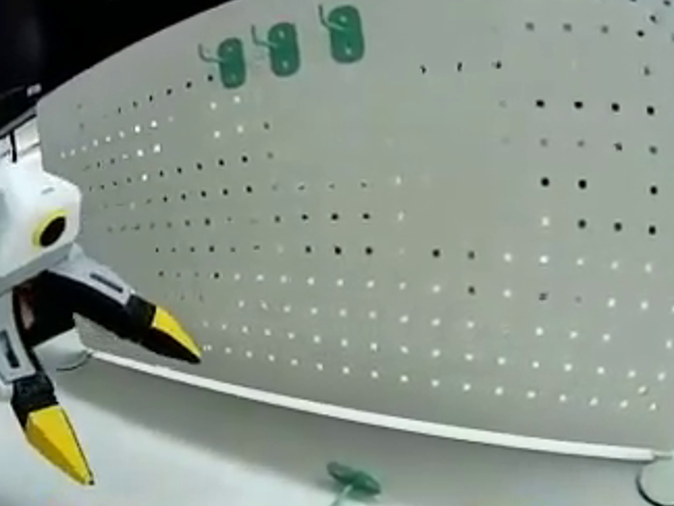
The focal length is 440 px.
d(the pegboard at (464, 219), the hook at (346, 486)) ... 20.5 centimeters.
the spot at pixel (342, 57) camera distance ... 30.2 centimeters.
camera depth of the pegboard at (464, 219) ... 29.6 centimeters.
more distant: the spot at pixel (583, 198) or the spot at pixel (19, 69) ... The spot at pixel (19, 69).
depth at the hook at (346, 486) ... 28.3 centimeters.
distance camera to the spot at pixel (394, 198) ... 31.4 centimeters.
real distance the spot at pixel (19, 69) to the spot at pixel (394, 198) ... 67.9 centimeters.
